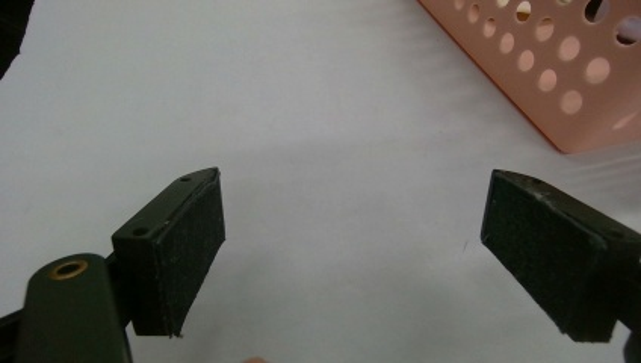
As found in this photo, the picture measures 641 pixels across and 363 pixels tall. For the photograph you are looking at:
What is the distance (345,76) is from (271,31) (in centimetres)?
8.3

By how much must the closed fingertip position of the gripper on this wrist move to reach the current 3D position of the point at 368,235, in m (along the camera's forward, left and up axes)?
(0.055, -0.014, -0.021)

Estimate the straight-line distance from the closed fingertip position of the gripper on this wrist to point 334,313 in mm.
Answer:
61

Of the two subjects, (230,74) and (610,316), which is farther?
(230,74)

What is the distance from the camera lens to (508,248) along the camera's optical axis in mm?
95

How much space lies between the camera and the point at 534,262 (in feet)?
0.279

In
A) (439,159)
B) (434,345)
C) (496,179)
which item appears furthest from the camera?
(439,159)

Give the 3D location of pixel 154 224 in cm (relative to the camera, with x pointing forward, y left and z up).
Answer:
(6.6, 3.3, -0.9)

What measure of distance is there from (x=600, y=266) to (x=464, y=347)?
8.6cm

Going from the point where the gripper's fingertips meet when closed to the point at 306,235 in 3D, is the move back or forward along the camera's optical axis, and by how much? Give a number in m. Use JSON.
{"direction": "forward", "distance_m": 0.054}

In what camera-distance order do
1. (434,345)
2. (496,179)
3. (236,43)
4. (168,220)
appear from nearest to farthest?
(168,220) → (496,179) → (434,345) → (236,43)

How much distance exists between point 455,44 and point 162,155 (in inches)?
9.52

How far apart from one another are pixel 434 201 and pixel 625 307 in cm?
11.2

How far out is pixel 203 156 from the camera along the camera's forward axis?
193 mm

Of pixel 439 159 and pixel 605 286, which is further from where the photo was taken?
pixel 439 159

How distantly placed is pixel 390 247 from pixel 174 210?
0.118 metres

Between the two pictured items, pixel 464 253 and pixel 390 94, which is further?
pixel 390 94

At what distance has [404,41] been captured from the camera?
0.271 meters

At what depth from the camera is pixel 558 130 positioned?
0.657 feet

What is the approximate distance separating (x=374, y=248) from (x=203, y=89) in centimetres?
15.8

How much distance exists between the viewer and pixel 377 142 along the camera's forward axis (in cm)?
20.4

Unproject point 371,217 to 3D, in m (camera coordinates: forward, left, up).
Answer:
(0.173, -0.028, -0.019)

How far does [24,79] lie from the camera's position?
22.8cm

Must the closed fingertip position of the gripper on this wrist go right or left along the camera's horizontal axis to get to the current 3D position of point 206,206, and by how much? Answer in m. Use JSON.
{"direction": "left", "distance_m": 0.040}

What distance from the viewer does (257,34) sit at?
26.9 cm

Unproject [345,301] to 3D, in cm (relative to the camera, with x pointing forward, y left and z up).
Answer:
(14.8, -1.2, -5.5)

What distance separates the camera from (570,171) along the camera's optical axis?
0.196 metres
